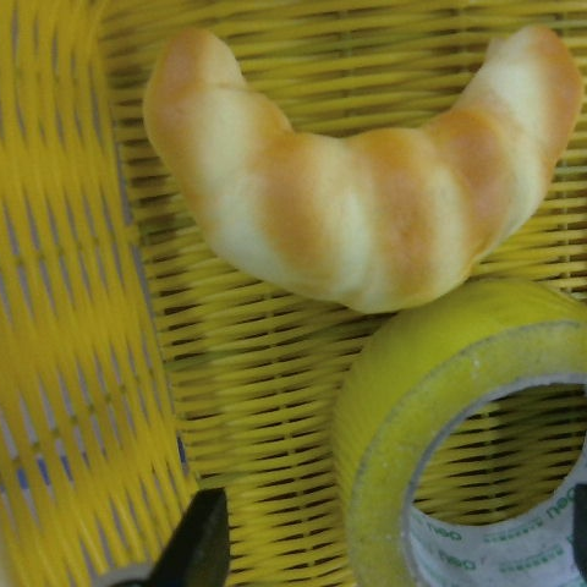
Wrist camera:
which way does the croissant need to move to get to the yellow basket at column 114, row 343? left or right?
Left
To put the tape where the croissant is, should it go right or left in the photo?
Left
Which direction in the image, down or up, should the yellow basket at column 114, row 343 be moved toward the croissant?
Up
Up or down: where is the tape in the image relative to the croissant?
Down
